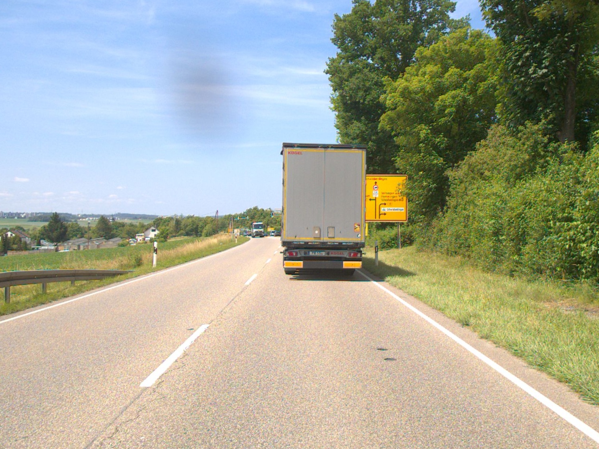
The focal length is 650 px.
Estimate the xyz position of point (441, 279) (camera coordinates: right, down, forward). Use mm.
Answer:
(4175, 1549, 18973)

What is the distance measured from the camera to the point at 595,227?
13.5 metres

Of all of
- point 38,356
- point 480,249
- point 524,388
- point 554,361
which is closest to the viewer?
point 524,388

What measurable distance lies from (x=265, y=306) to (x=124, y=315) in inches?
107

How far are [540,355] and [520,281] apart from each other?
10526mm

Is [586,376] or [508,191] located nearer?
[586,376]

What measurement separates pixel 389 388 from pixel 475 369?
1.43m

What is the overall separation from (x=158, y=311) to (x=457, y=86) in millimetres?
26055

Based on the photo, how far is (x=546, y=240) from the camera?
646 inches

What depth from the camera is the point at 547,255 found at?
16.2 meters

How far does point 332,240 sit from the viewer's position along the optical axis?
19.0 metres

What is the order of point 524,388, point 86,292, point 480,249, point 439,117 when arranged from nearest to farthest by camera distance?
point 524,388, point 86,292, point 480,249, point 439,117

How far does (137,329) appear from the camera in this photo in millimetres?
10381

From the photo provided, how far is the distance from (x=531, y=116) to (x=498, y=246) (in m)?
4.54

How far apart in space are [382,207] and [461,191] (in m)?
14.4

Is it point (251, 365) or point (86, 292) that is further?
point (86, 292)

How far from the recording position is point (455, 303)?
42.2 ft

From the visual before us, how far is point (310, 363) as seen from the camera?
7.46m

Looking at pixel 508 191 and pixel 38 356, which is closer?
pixel 38 356

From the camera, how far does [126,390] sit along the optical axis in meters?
6.31

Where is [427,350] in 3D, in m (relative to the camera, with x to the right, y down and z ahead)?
(1.67, 1.58, 8.45)

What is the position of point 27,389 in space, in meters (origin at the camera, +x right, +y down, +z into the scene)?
(-2.68, 1.55, 6.51)

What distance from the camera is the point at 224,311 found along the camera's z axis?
40.1 feet
